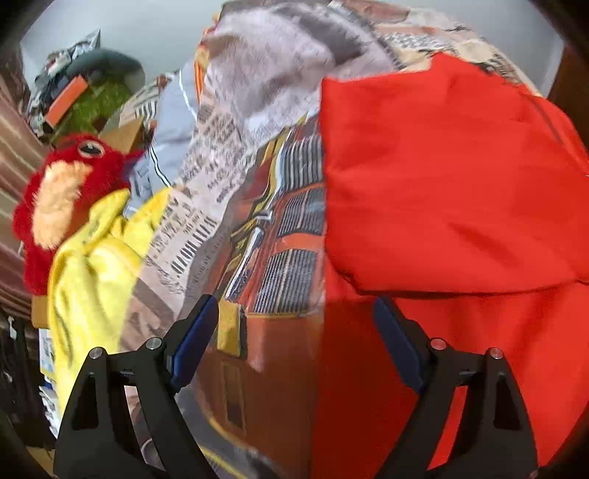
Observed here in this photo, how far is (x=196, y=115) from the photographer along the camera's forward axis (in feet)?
0.76

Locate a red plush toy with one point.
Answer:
(56, 192)

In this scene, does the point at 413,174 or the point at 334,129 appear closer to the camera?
the point at 413,174

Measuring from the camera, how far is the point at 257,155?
23.7 centimetres

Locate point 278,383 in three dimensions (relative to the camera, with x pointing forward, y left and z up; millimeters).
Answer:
(120, 11, -91)

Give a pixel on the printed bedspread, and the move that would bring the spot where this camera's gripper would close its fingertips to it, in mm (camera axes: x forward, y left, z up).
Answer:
[227, 165], offset (109, 76, 117)

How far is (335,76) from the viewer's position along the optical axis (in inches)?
9.65

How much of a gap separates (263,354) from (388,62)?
1.304 feet

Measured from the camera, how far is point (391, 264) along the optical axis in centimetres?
12.6

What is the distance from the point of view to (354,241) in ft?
0.46

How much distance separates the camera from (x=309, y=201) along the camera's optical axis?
0.19 meters

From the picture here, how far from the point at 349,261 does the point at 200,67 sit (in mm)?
319

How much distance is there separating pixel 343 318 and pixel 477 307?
89 millimetres

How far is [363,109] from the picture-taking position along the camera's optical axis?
173 mm

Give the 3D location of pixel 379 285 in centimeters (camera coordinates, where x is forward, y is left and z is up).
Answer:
(12.6, -5.0, -2.8)

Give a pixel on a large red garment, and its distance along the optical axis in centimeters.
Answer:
(441,184), 13.1 centimeters

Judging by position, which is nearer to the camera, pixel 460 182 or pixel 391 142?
pixel 460 182

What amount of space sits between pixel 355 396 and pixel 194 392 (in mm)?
107

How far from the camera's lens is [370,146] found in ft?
0.53

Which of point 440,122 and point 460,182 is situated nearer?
point 460,182

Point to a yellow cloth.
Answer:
(92, 264)
